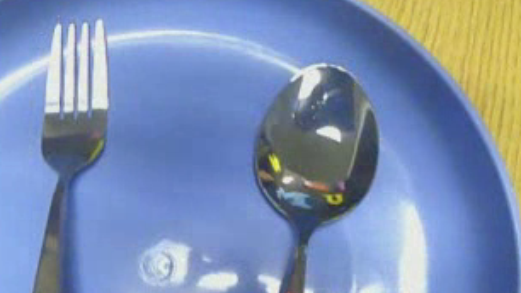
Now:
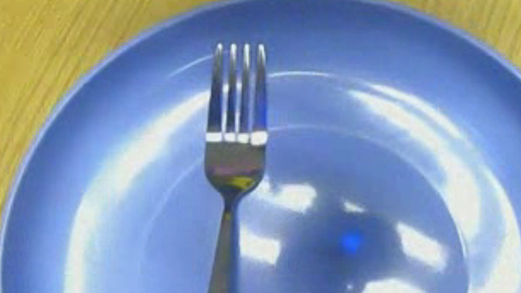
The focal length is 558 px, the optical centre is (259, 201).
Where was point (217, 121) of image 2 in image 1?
[55, 94]
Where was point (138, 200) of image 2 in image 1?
out of view
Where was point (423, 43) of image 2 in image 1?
out of view
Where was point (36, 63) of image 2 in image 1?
out of view
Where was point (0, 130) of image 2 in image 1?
out of view
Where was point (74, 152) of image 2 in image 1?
out of view
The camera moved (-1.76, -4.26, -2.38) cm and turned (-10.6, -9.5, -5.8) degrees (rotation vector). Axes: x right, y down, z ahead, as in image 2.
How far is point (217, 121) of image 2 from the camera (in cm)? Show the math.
In image 1: (55, 94)
Lens distortion: too large to triangulate
Depth ≈ 18.1 cm
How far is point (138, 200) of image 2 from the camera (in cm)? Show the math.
In image 1: out of view, so can't triangulate
Depth ≈ 18.3 cm
